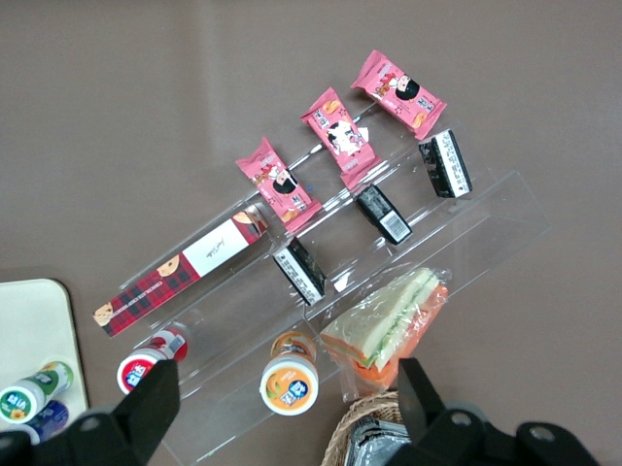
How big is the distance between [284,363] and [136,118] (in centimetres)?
42.9

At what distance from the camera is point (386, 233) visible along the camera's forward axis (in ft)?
1.40

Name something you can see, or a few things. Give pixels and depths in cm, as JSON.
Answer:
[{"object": "sandwich", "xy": [390, 325], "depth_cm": 35.1}, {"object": "cream tray", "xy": [35, 319], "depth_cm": 58.4}, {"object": "orange-lidded cup", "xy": [288, 383], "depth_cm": 35.1}]

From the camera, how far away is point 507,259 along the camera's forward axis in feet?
1.87

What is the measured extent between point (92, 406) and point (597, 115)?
900mm

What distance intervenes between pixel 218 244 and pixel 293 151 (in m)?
0.19

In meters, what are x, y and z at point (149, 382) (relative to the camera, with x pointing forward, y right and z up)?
(0.121, -0.054, -0.049)

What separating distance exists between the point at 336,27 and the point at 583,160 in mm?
415

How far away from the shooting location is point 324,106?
0.49m

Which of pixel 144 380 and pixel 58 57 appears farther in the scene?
pixel 58 57

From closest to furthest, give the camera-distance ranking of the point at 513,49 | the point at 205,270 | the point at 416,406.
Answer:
the point at 416,406 < the point at 205,270 < the point at 513,49

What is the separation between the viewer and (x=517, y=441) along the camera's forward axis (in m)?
0.09

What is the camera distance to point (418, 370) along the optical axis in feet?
0.41

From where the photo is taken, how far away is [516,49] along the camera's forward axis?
53.9 centimetres

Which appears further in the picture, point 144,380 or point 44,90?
point 44,90

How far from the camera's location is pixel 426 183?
557mm

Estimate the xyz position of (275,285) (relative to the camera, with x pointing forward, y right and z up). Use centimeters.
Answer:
(57.3, -6.1, -8.0)

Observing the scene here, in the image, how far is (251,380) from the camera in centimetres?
59.0
